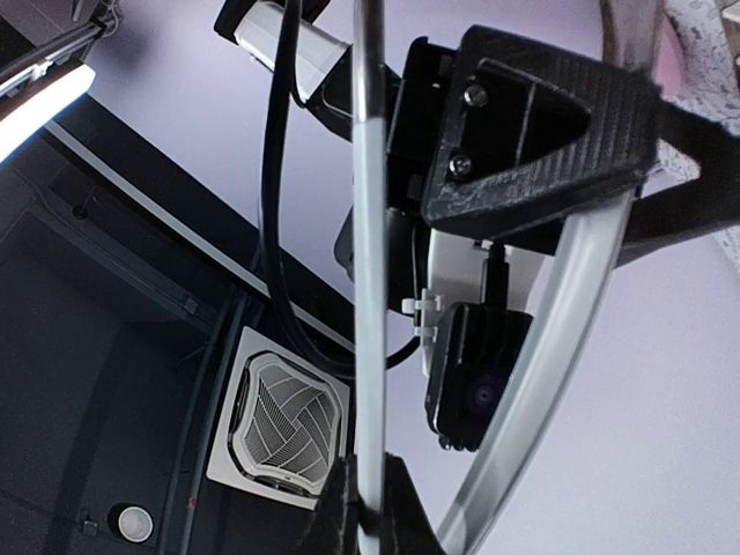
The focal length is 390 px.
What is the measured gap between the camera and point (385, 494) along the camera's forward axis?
2.88 inches

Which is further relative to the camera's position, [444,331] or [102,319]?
[102,319]

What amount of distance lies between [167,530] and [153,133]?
2.19 meters

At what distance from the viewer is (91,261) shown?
1962mm

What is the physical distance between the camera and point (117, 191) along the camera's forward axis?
190.8 centimetres

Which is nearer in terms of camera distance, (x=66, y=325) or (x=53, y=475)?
(x=53, y=475)

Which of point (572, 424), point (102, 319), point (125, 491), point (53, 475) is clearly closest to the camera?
point (572, 424)

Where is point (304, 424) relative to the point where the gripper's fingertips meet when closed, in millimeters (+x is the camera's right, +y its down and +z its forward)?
(-375, 868, 2150)

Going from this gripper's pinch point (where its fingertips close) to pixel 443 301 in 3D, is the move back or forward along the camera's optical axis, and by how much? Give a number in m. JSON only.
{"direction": "forward", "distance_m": 0.057}

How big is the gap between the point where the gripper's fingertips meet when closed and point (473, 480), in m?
0.03

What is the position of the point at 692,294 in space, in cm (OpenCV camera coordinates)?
(61.6, 4.1, 57.2)

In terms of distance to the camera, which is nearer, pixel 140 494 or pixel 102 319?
pixel 140 494

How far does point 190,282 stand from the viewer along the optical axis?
95.52 inches

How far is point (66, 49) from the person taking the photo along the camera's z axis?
0.45 metres

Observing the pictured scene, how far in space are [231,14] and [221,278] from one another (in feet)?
7.62

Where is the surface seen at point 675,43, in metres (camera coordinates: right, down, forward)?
(0.389, -0.288, 0.331)

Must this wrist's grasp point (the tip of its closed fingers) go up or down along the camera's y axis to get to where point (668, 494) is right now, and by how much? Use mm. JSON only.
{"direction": "down", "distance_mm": 298}

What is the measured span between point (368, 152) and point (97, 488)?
2680 mm

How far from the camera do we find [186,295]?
2.38m

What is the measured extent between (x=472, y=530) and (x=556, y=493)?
66.7 cm

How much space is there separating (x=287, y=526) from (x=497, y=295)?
8.703 ft

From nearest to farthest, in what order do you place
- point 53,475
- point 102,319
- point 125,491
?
point 53,475 → point 125,491 → point 102,319

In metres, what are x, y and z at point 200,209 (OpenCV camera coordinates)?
(-1.053, -0.397, 2.333)

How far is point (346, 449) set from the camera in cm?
235.7

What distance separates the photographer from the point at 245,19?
32.5cm

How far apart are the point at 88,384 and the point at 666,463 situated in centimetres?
266.7

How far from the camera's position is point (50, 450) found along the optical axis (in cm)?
162.9
